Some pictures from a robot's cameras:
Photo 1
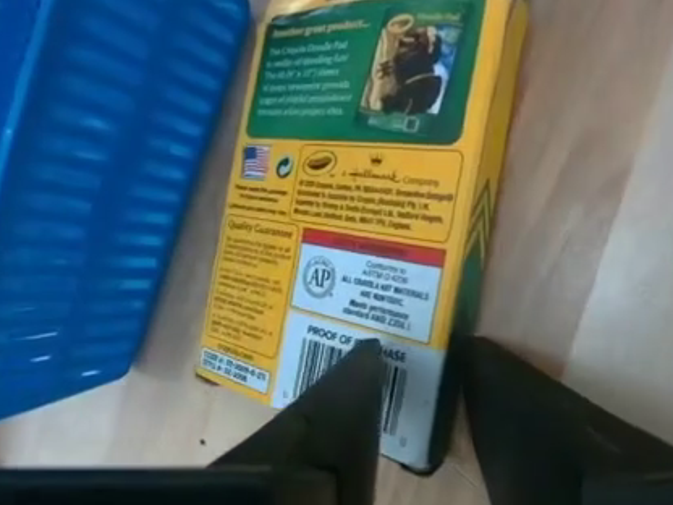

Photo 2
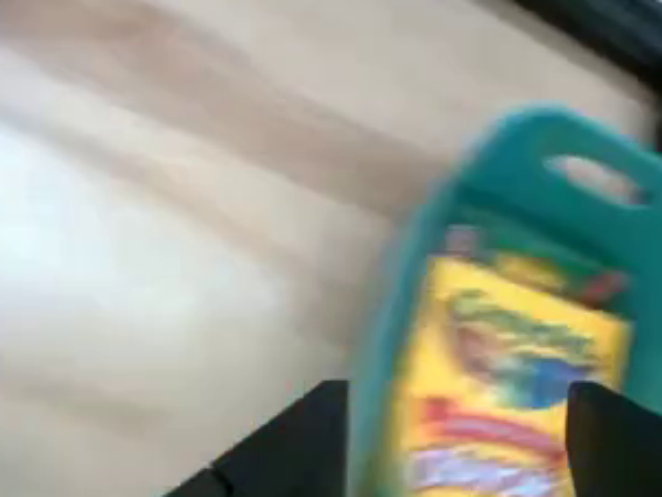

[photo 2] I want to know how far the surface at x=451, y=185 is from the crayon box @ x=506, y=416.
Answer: 72 mm
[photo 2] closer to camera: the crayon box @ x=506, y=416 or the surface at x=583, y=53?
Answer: the crayon box @ x=506, y=416
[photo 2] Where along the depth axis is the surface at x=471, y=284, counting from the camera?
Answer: 208 mm
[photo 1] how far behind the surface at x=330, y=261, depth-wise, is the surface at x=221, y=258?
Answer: 21 mm
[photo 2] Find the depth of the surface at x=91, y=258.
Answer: 200 mm
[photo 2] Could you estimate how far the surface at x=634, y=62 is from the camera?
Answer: 267 mm
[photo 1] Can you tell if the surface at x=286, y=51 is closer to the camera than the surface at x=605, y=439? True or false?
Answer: false
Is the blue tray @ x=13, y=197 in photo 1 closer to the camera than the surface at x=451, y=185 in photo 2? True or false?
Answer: true
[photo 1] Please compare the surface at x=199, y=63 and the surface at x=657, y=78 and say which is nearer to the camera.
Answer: the surface at x=657, y=78
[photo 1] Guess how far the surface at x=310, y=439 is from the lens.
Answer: 64 mm
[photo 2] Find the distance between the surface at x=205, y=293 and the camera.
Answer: 209 mm
